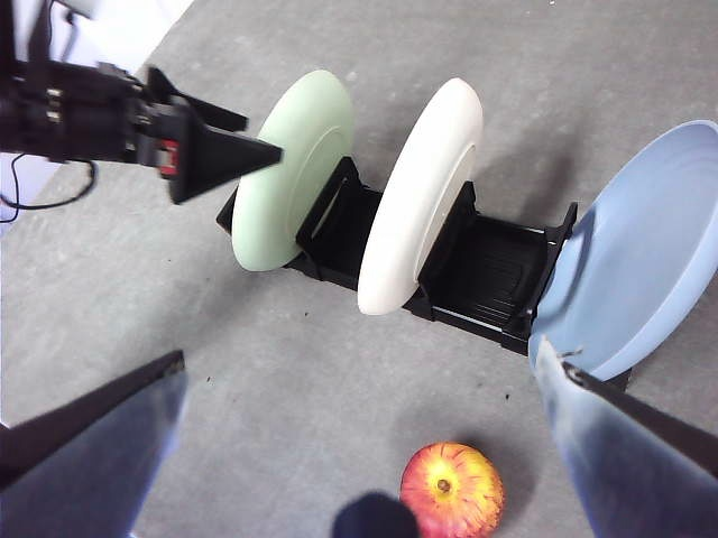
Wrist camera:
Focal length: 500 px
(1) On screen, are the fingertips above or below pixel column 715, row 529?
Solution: above
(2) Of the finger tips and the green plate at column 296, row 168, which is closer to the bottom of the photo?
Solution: the finger tips
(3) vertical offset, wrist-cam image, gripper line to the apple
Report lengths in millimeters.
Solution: 193 mm down
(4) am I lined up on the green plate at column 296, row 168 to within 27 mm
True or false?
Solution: false
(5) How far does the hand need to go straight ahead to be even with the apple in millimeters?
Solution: 150 mm
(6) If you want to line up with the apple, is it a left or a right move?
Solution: right
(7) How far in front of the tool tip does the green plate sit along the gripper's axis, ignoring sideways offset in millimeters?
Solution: 304 mm
